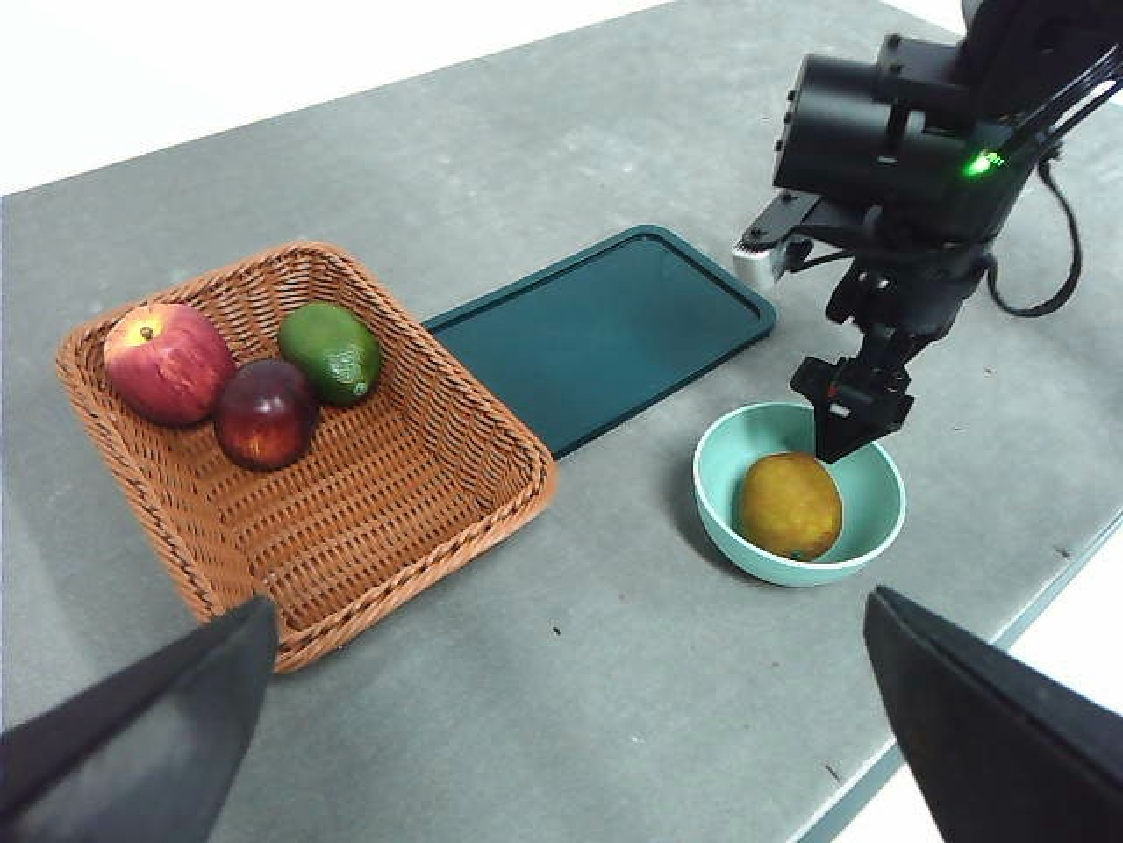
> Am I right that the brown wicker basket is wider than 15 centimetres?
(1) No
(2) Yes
2
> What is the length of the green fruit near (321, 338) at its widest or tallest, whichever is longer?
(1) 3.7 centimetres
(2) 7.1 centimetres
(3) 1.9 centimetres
2
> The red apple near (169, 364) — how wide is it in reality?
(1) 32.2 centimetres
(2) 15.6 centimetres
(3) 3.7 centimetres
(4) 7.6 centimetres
4
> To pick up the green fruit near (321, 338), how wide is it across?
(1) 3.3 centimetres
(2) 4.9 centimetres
2
